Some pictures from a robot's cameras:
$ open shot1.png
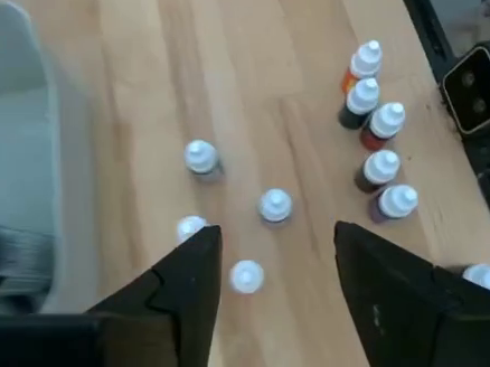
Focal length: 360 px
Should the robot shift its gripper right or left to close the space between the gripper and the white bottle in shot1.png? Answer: right
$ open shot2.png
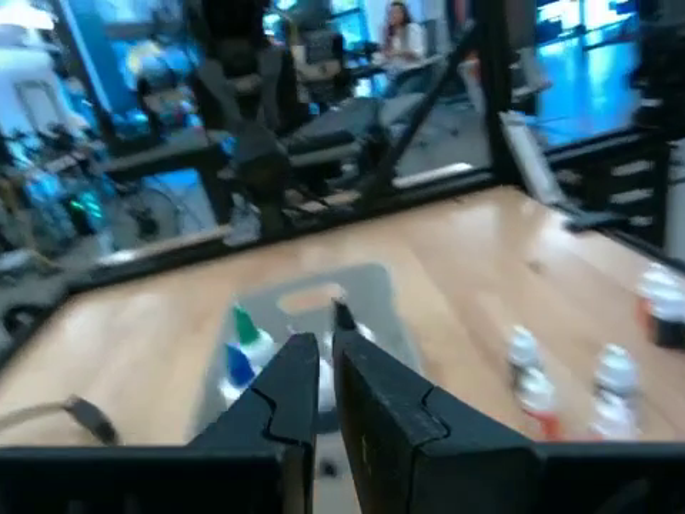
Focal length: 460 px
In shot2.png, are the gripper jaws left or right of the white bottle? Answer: left
